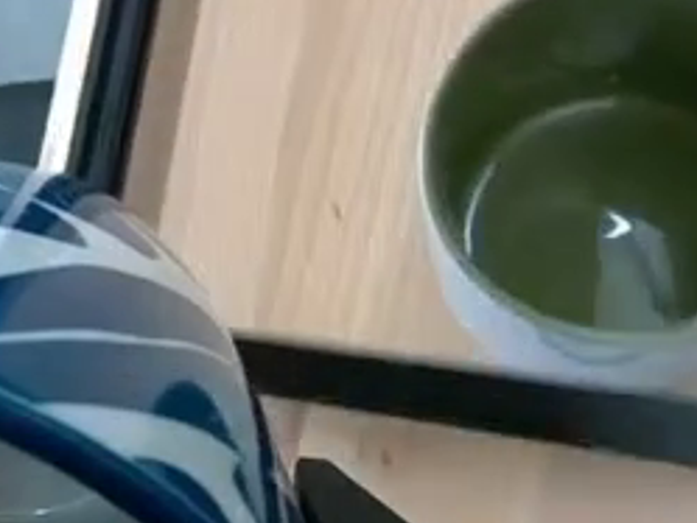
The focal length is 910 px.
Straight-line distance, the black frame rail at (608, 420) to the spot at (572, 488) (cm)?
2.7 centimeters
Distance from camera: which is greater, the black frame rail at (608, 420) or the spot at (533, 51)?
The black frame rail at (608, 420)
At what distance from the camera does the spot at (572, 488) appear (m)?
0.330 meters
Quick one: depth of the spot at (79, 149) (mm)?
382 millimeters
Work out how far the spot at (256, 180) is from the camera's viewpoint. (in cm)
33.0 centimeters
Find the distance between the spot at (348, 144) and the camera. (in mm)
327 millimeters
